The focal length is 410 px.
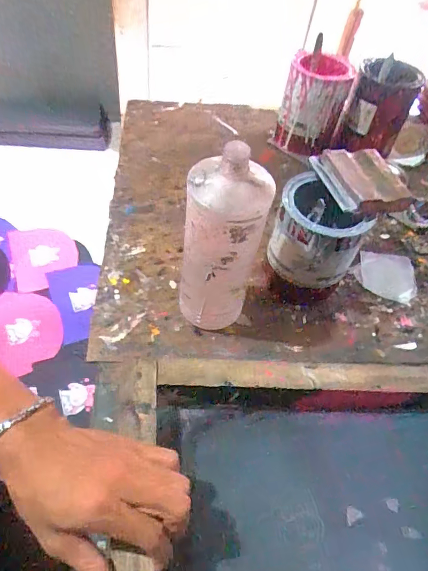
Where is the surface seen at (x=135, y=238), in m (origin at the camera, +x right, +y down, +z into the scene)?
(-0.117, -0.070, 0.611)

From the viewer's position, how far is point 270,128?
2.687 feet

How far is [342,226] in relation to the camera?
0.467 m

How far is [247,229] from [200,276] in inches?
3.25

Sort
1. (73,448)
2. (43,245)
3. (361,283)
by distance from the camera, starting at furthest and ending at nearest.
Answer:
(43,245)
(361,283)
(73,448)

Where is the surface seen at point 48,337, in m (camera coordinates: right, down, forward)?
(-0.511, 0.161, 1.239)

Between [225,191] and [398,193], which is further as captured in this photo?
[398,193]

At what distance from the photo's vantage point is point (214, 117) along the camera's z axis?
0.844m

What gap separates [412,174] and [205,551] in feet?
2.362

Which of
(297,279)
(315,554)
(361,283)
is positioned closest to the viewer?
(315,554)

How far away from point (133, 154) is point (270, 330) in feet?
1.399

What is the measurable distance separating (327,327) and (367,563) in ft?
0.900

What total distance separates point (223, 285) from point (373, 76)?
566 millimetres

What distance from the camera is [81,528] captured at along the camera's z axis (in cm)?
24.5

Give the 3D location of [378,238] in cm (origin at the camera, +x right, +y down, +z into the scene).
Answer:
(26.6, -7.6, 67.4)

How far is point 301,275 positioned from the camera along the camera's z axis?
0.522 metres

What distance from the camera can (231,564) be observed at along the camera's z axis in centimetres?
32.3

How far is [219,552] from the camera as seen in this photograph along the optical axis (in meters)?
0.326

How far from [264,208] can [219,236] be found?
0.048 metres

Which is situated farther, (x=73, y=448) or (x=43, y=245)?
(x=43, y=245)

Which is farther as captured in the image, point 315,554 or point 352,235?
point 352,235

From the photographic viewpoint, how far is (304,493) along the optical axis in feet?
1.208

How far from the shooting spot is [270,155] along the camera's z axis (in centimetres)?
83.7
